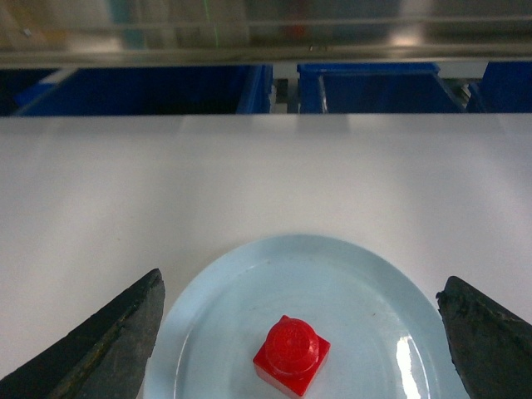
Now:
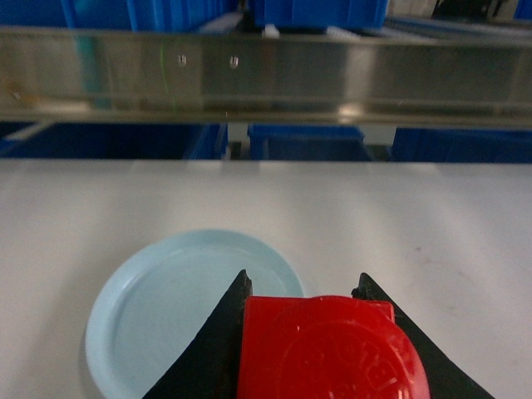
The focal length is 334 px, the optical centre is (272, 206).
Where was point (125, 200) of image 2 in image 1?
[174, 172]
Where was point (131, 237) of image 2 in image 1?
[187, 225]
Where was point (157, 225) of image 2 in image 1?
[218, 208]
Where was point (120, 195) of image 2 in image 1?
[167, 165]
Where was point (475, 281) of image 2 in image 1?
out of view
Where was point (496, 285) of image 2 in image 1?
out of view
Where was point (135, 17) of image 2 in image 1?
out of view
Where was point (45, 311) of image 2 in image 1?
hidden
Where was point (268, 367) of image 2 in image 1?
on the gripper
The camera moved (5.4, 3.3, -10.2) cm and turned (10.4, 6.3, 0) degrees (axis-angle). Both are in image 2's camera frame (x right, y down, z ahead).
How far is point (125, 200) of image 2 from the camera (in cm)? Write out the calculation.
In image 1: (174, 172)
Lens distortion: small
Without the rotation = (174, 172) rotated by (-10.4, -6.3, 0) degrees = (133, 233)
Parallax in y = 233 - 200 = 33 px
Pixels from centre = 233 - 206 = 27 px
Depth = (focal length · move down - pixels from centre · move ahead) / parallax = (334 · 3.3 - 27 · (-10.2)) / 33 = (1102.2 - (-275.4)) / 33 = 1377.6 / 33 = 41.7 cm
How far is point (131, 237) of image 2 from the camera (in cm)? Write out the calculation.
In image 1: (187, 225)
Lens distortion: small
Without the rotation = (187, 225) rotated by (-10.4, -6.3, 0) degrees = (143, 289)
Parallax in y = 289 - 237 = 52 px
Pixels from centre = 289 - 206 = 83 px
Depth = (focal length · move down - pixels from centre · move ahead) / parallax = (334 · 3.3 - 83 · (-10.2)) / 52 = (1102.2 - (-846.6)) / 52 = 1948.8 / 52 = 37.5 cm
